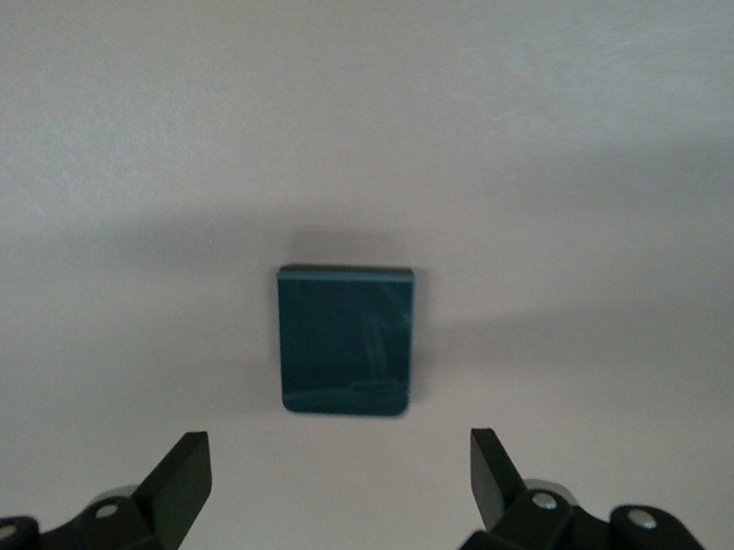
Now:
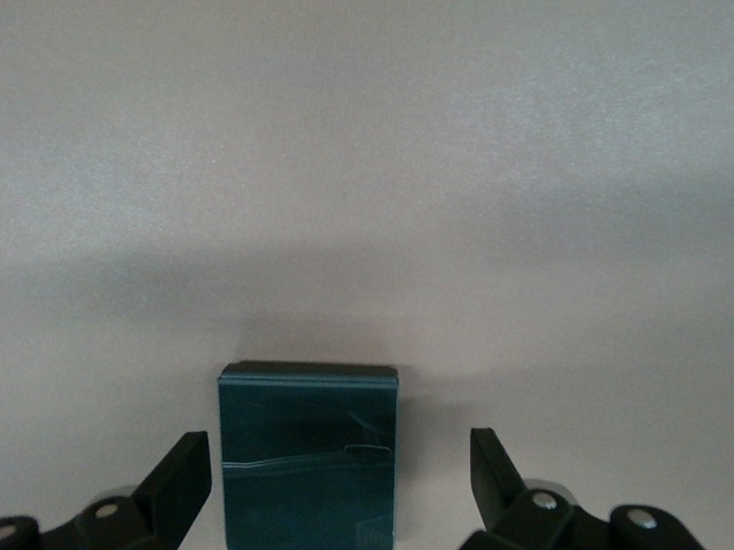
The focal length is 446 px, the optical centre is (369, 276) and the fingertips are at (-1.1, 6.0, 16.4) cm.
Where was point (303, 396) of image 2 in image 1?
[341, 287]
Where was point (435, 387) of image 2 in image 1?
[443, 284]
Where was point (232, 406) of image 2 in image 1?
[287, 295]
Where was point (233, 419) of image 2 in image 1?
[288, 305]
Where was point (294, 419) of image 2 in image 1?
[334, 305]
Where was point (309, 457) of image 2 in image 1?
[345, 333]
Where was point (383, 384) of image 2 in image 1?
[402, 278]
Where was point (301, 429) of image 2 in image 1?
[339, 312]
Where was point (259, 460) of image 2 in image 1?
[308, 336]
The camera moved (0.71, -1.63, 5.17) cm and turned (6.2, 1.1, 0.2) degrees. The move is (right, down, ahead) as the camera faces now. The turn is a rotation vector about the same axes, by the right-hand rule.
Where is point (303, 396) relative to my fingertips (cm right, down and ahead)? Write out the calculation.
Same point in image 1: (341, 287)
Lens distortion: small
Without the rotation = (341, 287) rotated by (-6.2, -1.1, -0.2) degrees = (332, 336)
Shift in y = 336 - 396 = -60 px
Pixels from centre = 336 - 276 = 60 px
Depth = (focal length × move down - pixels from centre × move ahead) / shift = (446 × (-1.63) - 60 × 5.17) / (-60) = (-726.98 - 310.2) / (-60) = -1037.18 / (-60) = 17.3 cm
Right of the camera = (x - centre x) × depth / focal length = (303 - 369) × 17.3 / 446 = -2.6 cm
Down from the camera = (y - centre y) × depth / focal length = (396 - 276) × 17.3 / 446 = 4.7 cm
Offset = (right, down, depth) - fingertips = (-2.6, 4.7, 17.3) - (-1.1, 6.0, 16.4) = (-1.5, -1.3, 0.9) cm
Would closing now pinch that exact spot? maybe
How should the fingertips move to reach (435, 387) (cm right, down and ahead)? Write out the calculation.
Same point in image 1: (443, 284)
Lens distortion: small
Without the rotation = (443, 284) rotated by (-6.2, -1.1, -0.2) degrees = (435, 332)
Shift in y = 332 - 387 = -55 px
Pixels from centre = 332 - 276 = 56 px
Depth = (focal length × move down - pixels from centre × move ahead) / shift = (446 × (-1.63) - 56 × 5.17) / (-55) = (-726.98 - 289.52) / (-55) = -1016.5 / (-55) = 18.5 cm
Right of the camera = (x - centre x) × depth / focal length = (435 - 369) × 18.5 / 446 = 2.7 cm
Down from the camera = (y - centre y) × depth / focal length = (387 - 276) × 18.5 / 446 = 4.6 cm
Offset = (right, down, depth) - fingertips = (2.7, 4.6, 18.5) - (-1.1, 6.0, 16.4) = (3.8, -1.4, 2.1) cm
Would closing now pinch that exact spot? no
